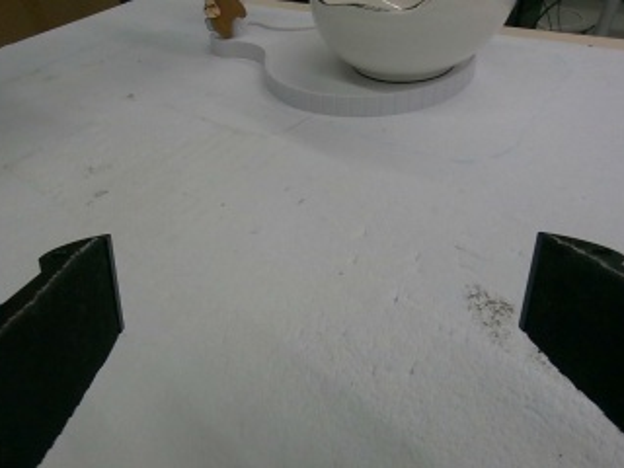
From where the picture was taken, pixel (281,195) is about 9 in away.
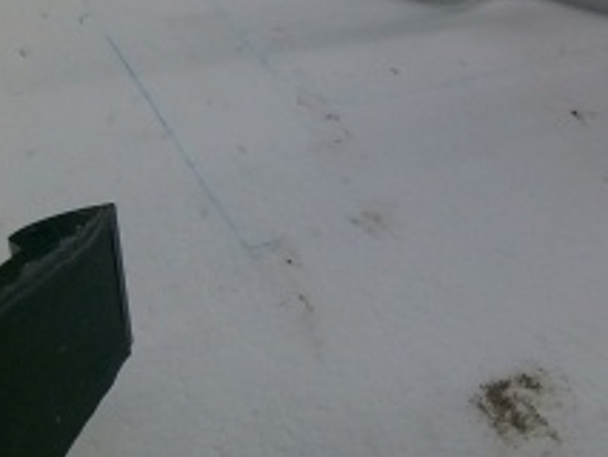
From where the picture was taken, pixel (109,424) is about 6 in away.
